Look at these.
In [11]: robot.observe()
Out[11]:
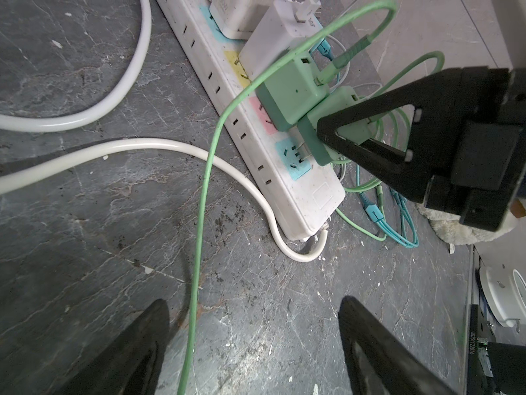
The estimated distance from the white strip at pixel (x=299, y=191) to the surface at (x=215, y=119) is 9.4cm.
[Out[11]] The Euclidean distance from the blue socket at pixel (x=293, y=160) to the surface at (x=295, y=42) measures 8.5cm.
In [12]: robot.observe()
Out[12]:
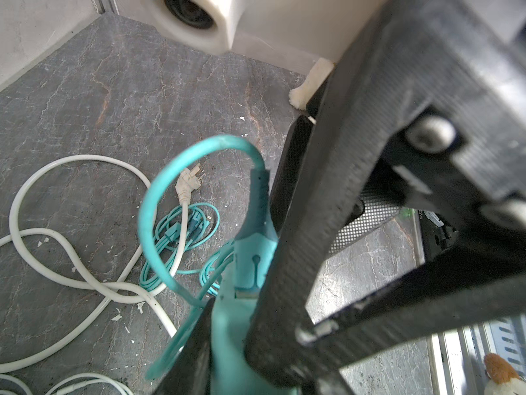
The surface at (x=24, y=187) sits 26.6cm from the camera.
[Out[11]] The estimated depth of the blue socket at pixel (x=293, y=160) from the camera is 19.4cm.
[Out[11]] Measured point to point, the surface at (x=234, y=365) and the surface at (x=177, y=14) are 25.2cm apart.
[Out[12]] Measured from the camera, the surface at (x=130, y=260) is 26.4cm away.
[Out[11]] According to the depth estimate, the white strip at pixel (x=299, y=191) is 18.7cm from the camera.
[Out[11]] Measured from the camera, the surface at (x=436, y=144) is 11.6cm away.
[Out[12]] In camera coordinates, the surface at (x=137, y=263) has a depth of 27.0cm.
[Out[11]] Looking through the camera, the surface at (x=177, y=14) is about 17.7cm away.
